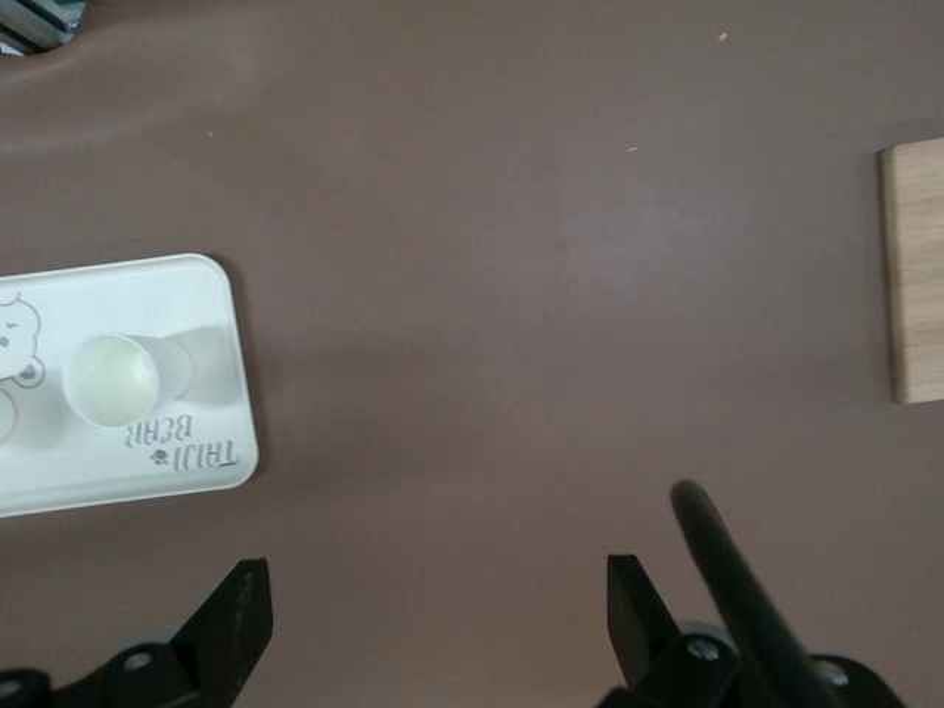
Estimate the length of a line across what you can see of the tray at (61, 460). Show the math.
Actual size ≈ 22.3 cm
Edge pixels: (101, 266), (131, 498)
Size in pixels = √((131 − 101)² + (498 − 266)²) = 234 px
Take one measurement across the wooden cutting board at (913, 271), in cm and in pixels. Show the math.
Actual size ≈ 23.6 cm
Edge pixels: (913, 143), (913, 401)
Size in pixels = 401 − 143 = 258 px
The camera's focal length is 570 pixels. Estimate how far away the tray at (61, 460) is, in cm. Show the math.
Distance = focal length × actual size / size in pixels = 570 × 22.3 / 234 = 54.3 cm
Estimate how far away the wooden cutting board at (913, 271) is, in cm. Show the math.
Distance = focal length × actual size / size in pixels = 570 × 23.6 / 258 = 52.1 cm
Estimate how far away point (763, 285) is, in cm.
53.2
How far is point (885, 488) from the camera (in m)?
0.552
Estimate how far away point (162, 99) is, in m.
0.510
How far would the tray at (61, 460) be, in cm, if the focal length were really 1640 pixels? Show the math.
Distance = focal length × actual size / size in pixels = 1640 × 22.3 / 234 = 156.3 cm
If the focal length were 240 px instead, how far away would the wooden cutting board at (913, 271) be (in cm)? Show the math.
Distance = focal length × actual size / size in pixels = 240 × 23.6 / 258 = 22.0 cm
